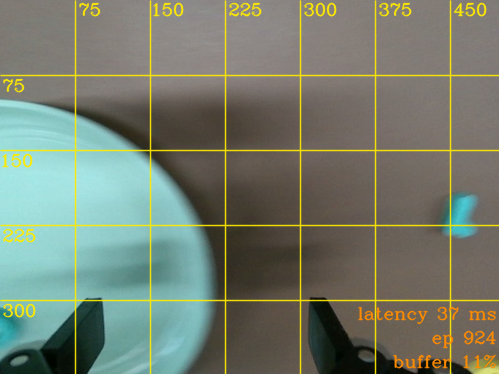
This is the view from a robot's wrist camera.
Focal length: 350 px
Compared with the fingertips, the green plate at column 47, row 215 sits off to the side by 9.0 centimetres left.
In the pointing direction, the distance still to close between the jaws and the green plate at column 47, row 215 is 2.9 centimetres.
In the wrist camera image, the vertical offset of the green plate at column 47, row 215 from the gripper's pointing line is 3.7 centimetres up.
